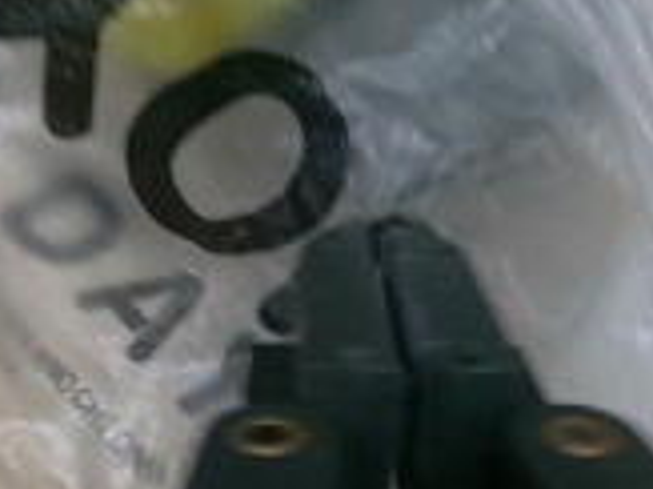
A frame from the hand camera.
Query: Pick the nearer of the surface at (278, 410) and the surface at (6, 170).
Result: The surface at (278, 410).
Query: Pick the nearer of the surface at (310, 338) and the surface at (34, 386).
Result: The surface at (310, 338).
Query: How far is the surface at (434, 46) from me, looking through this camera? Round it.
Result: About 16 cm.
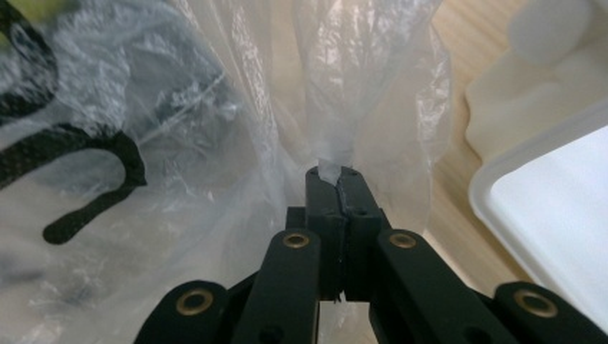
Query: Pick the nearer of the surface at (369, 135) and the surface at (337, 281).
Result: The surface at (337, 281).
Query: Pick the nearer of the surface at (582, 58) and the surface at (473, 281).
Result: The surface at (582, 58).
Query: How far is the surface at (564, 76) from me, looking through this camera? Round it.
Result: About 8 cm.
